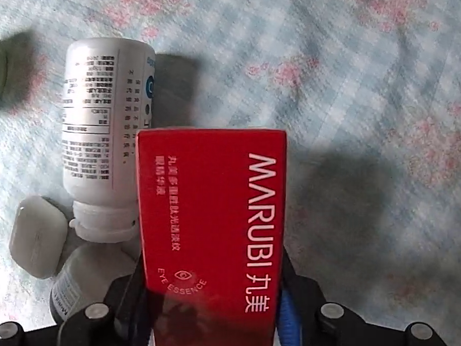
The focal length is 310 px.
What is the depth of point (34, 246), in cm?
18.9
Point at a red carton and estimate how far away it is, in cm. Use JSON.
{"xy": [209, 187], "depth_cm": 8.4}
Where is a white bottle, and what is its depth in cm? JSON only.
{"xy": [109, 72], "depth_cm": 14.2}
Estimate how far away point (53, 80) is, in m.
0.204
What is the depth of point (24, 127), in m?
0.210
